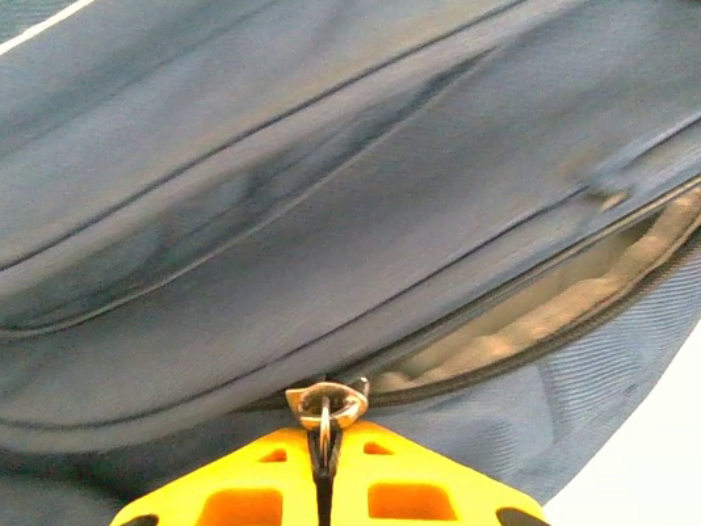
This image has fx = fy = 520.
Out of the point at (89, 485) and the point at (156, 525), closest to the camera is the point at (156, 525).
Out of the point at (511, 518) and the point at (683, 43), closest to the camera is the point at (511, 518).
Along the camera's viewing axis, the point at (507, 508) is 6 centimeters out.
